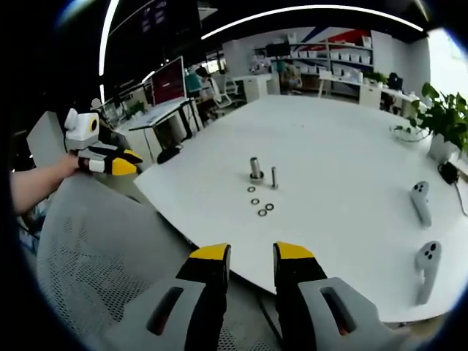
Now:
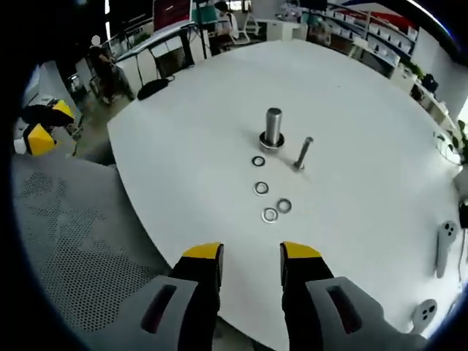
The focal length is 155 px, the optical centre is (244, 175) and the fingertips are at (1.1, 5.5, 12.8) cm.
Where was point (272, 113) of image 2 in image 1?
[253, 160]
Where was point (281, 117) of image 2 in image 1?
[258, 162]
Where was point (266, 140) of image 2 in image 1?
[253, 176]
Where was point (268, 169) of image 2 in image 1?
[257, 192]
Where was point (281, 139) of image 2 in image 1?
[262, 174]
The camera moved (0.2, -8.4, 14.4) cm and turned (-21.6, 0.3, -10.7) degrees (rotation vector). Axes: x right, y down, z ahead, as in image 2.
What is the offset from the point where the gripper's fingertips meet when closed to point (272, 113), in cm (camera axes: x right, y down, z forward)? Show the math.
Match in image 1: (253, 160)
Lens distortion: too large to triangulate
Depth ≈ 17.0 cm
Right of the camera ≈ 3.3 cm
Down from the camera ≈ -7.3 cm
Offset = (right, down, depth) - fingertips = (3.3, -7.3, 17.0) - (1.1, 5.5, 12.8) = (2.2, -12.8, 4.2) cm
Would the fingertips close on that exact spot? no
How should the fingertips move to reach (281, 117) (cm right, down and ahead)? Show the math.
Match in image 1: (258, 162)
Lens distortion: too large to triangulate
Depth ≈ 17.6 cm
Right of the camera ≈ 4.5 cm
Down from the camera ≈ -7.1 cm
Offset = (right, down, depth) - fingertips = (4.5, -7.1, 17.6) - (1.1, 5.5, 12.8) = (3.4, -12.6, 4.8) cm
Would the fingertips close on that exact spot? no
